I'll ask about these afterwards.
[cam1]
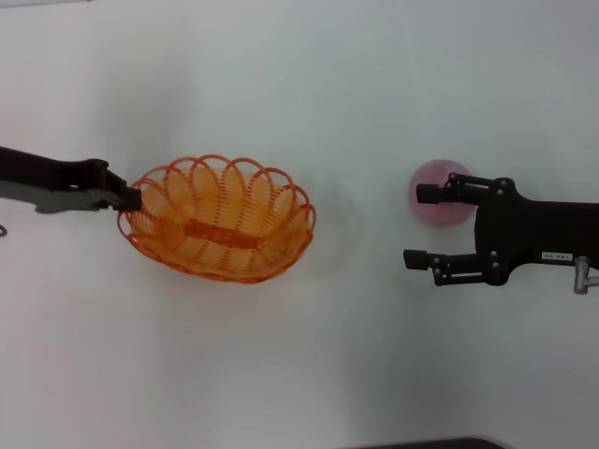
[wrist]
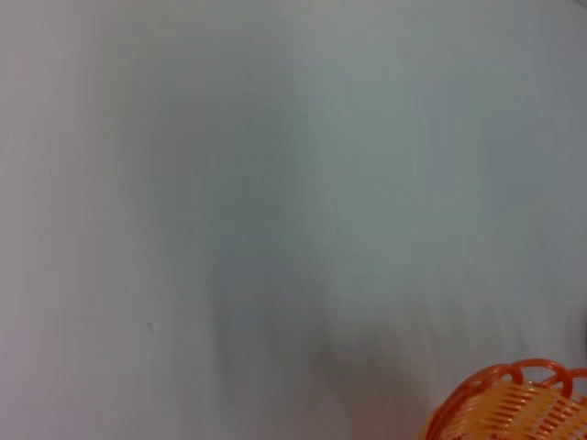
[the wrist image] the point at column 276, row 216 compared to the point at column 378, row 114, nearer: The point at column 276, row 216.
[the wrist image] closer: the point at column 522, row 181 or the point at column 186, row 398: The point at column 186, row 398.
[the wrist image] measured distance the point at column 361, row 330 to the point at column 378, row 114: 122 millimeters.
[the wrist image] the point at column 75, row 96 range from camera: 204 millimeters.
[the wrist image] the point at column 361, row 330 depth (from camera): 257 millimeters.
